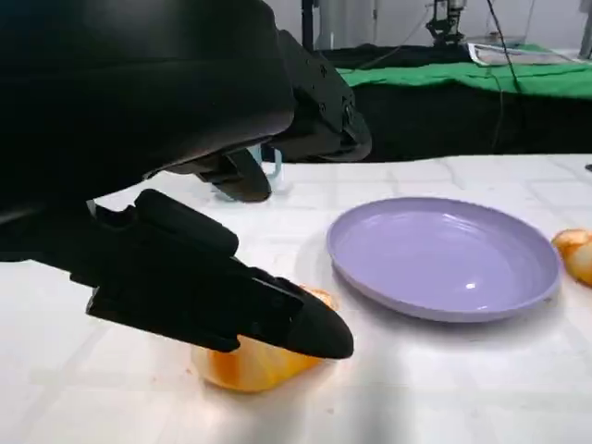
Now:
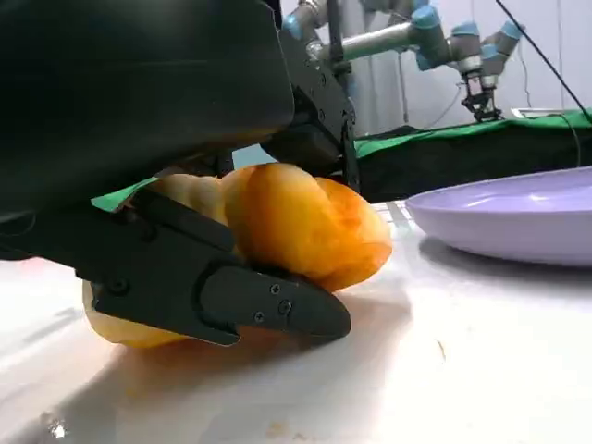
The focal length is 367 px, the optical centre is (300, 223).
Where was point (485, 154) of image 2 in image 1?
[426, 105]
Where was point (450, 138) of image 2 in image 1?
[400, 85]
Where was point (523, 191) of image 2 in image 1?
[411, 212]
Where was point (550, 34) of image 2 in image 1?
out of view
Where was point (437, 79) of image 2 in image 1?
out of view
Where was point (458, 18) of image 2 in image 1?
out of view
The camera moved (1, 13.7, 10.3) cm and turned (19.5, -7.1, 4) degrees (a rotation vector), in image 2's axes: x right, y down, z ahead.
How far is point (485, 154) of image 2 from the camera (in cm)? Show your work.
In image 1: (426, 105)
Lens distortion: small
With the camera's turn undone = (426, 105) rotated by (-19.5, 7.1, -4) degrees = (467, 221)
Shift in y = 221 - 154 = 67 px
Pixels from centre = 221 - 223 = -2 px
Depth = (focal length × move down - pixels from centre × move ahead) / shift = (367 × 13.7 - (-2) × 10.3) / 67 = (5027.9 - (-20.6)) / 67 = 5048.5 / 67 = 75.4 cm
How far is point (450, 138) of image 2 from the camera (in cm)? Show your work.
In image 1: (400, 85)
Lens distortion: small
With the camera's turn undone = (400, 85) rotated by (-19.5, 7.1, -4) degrees = (437, 205)
Shift in y = 205 - 138 = 67 px
Pixels from centre = 205 - 223 = -18 px
Depth = (focal length × move down - pixels from centre × move ahead) / shift = (367 × 13.7 - (-18) × 10.3) / 67 = (5027.9 - (-185.4)) / 67 = 5213.3 / 67 = 77.8 cm
